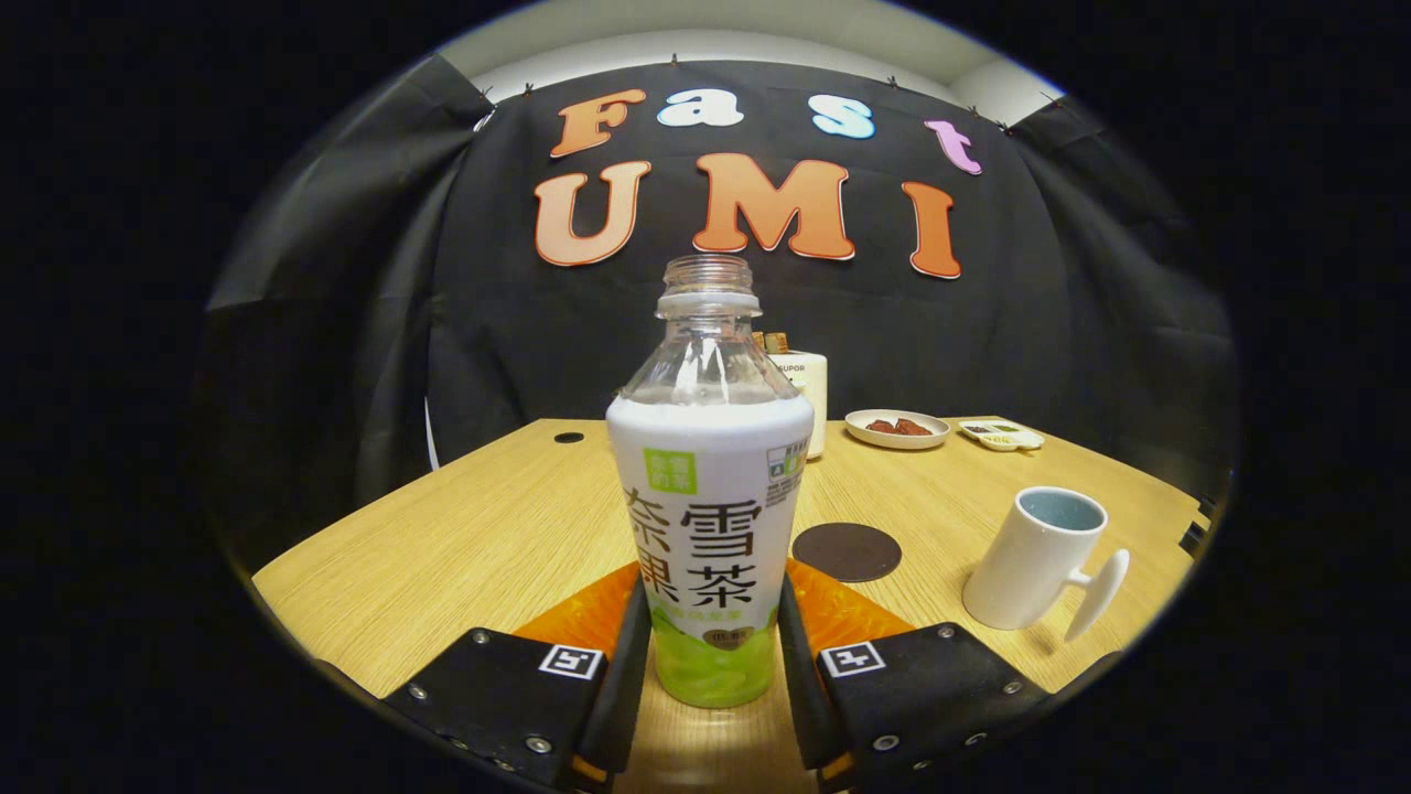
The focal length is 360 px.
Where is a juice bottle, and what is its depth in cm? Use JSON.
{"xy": [709, 485], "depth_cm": 8.1}
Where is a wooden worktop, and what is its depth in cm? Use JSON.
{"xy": [463, 539], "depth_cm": 24.1}
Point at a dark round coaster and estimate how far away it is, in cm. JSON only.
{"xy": [847, 551], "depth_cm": 24.2}
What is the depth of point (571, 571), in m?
0.221
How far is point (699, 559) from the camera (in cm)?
8.9
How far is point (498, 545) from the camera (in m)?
0.242
